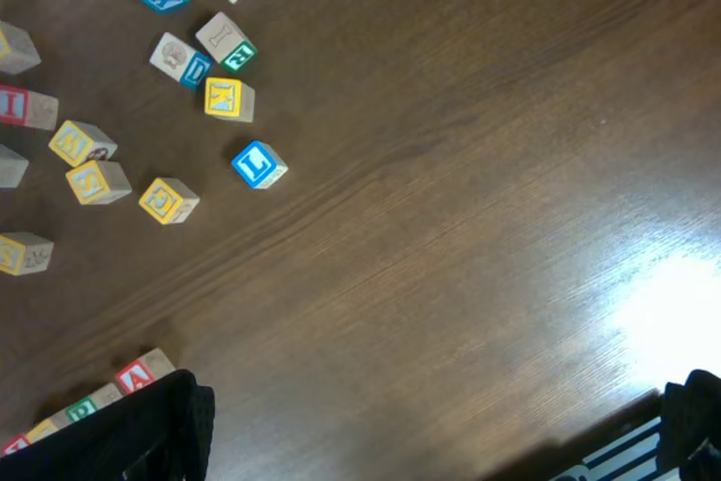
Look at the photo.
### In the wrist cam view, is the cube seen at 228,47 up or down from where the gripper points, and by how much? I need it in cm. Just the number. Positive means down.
-6.8

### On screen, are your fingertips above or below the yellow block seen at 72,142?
below

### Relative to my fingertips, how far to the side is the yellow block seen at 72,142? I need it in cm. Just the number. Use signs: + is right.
-30.7

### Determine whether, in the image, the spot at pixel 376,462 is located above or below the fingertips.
below

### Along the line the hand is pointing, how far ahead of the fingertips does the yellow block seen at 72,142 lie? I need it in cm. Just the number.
31.0

